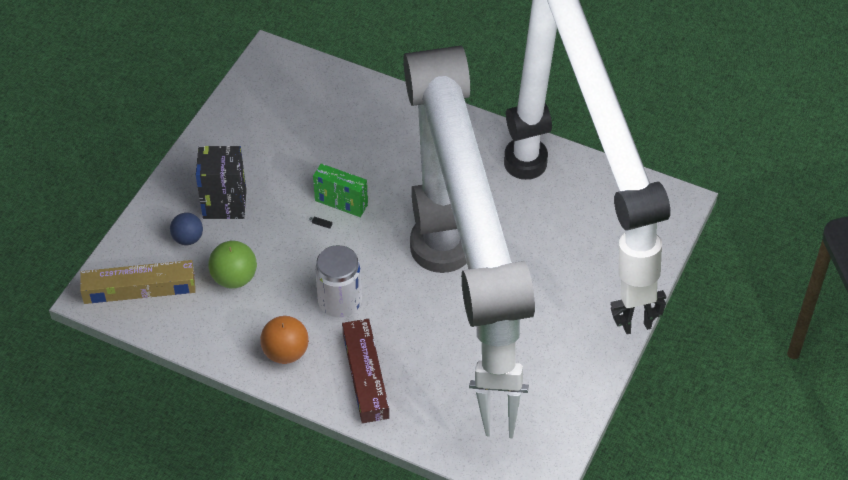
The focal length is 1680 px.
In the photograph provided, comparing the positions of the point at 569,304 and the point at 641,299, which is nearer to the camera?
the point at 641,299

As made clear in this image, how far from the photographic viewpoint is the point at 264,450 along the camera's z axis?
3.649m

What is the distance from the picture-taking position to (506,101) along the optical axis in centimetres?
426.5

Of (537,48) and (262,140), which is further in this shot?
(262,140)

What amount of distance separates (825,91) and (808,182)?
1.021ft

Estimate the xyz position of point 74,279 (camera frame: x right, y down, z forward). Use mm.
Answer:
(-596, 67, 2871)

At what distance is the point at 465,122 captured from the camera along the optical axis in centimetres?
257.1

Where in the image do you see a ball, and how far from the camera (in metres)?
(186, 228), 2.873 metres

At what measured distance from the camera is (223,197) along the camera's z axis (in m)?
2.902

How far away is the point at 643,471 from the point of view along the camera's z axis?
3.618 m

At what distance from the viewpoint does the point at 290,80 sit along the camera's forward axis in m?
3.150

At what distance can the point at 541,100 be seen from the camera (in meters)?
2.852

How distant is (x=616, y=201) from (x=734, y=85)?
1.929 meters

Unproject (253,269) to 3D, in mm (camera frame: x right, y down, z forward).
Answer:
(-287, 50, 2829)

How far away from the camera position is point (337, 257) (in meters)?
2.758

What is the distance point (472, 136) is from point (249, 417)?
1341 mm

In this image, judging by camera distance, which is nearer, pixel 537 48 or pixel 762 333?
pixel 537 48

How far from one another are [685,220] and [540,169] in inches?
10.65
